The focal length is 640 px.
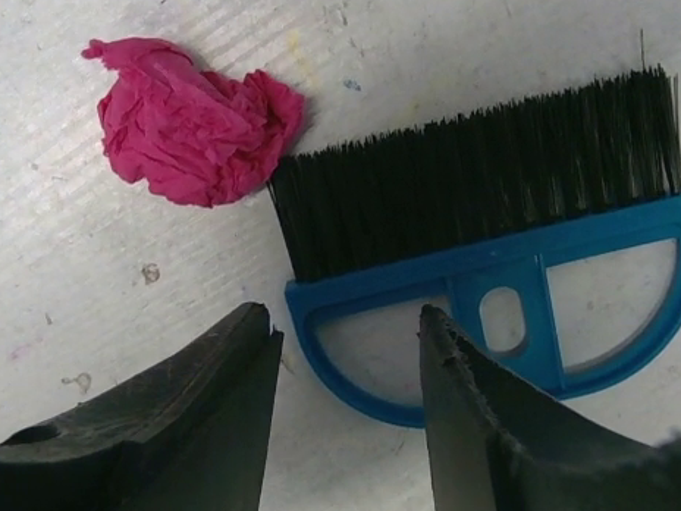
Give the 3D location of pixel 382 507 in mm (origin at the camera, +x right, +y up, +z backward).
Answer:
(12, -74, -186)

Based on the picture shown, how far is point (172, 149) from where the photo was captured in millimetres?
142

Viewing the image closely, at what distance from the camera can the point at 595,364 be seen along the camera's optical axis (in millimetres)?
175

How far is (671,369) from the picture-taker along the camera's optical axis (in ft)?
0.58

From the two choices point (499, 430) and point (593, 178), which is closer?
point (499, 430)

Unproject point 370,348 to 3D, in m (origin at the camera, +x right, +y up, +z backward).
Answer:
(0.008, -0.025, -0.174)

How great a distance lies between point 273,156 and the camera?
0.484 ft

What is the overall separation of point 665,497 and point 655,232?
0.483 feet

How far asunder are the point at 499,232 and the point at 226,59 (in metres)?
0.08

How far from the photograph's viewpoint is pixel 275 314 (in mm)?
172

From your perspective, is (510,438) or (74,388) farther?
(74,388)

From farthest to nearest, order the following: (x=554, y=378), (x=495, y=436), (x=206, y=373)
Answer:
(x=554, y=378)
(x=206, y=373)
(x=495, y=436)

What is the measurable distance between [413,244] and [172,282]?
64mm

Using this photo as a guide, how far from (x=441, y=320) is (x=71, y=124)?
104 mm

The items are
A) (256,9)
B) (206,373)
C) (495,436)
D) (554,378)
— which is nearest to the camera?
(495,436)

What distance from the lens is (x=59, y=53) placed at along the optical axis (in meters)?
0.16

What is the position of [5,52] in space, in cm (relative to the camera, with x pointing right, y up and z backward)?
(-8.2, 5.0, -15.6)

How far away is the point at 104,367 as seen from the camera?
0.18 m

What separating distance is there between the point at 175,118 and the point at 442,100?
0.07m

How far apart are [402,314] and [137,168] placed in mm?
77

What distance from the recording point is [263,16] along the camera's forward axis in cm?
15.4

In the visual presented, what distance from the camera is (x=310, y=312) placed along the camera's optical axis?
0.546 ft

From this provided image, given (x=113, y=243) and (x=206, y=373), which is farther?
(x=113, y=243)
